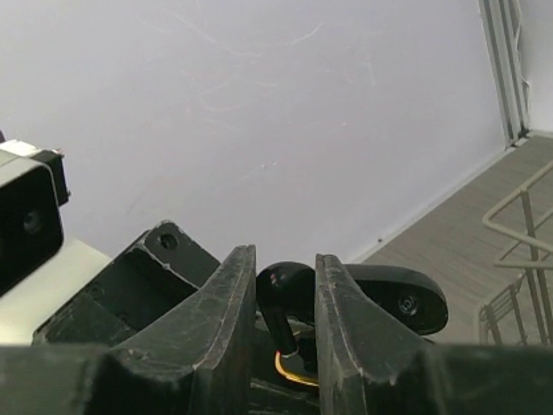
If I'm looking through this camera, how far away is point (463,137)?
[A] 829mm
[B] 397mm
A
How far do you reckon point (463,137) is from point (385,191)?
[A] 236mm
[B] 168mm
B
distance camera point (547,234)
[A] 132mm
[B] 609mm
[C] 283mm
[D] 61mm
B
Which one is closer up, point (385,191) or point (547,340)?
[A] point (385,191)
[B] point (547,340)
B
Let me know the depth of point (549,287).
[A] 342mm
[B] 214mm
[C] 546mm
C
